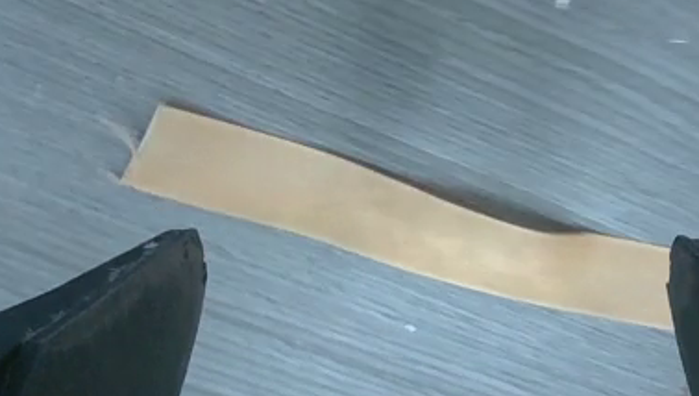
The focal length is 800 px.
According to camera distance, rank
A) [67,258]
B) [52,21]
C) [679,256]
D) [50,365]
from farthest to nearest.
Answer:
[67,258]
[52,21]
[679,256]
[50,365]

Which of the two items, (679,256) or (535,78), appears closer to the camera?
(679,256)

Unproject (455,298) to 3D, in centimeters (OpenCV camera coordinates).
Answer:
(3.3, 3.1, 24.5)

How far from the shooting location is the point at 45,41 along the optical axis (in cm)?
22.0

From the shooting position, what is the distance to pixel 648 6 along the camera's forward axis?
21.7 cm

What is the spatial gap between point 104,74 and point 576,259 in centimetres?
14.6

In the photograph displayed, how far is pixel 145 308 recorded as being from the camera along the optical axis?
0.413ft

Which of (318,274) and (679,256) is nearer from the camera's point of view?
(679,256)

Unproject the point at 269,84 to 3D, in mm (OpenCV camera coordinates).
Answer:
(-22, -32, 224)

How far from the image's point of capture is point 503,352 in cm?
25.1

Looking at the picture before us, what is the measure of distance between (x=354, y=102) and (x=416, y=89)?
1.8 centimetres

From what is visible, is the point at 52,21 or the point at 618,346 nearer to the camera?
the point at 52,21

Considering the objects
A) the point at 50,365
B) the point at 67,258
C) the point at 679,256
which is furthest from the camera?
the point at 67,258

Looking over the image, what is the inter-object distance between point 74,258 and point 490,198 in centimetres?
12.1

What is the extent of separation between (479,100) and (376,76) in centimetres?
3.0

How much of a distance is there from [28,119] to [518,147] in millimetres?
136

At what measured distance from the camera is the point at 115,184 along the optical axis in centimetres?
23.3

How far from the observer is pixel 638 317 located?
0.812 ft

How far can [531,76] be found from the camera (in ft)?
0.733

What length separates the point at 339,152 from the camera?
0.231 m

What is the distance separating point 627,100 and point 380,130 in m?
0.073

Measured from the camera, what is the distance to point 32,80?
0.734ft

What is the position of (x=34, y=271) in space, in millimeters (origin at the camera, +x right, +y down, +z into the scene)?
(-89, 20, 241)
